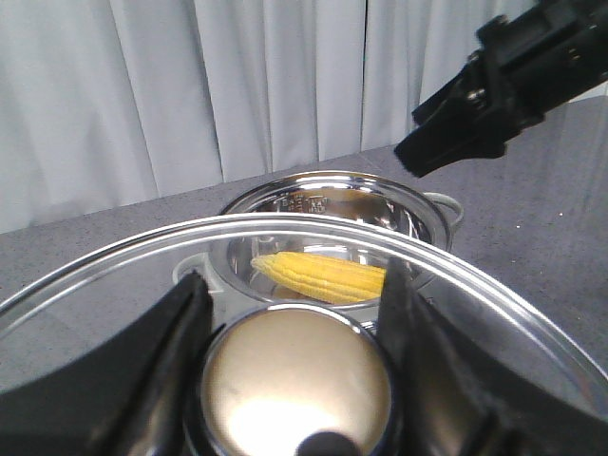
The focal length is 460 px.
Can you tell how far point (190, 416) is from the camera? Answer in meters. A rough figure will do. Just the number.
0.09
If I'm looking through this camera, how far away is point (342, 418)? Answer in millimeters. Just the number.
86
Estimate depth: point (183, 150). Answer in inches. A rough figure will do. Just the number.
31
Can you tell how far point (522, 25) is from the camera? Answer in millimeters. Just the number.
291
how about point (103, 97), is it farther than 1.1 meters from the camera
no
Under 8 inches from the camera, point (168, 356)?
yes
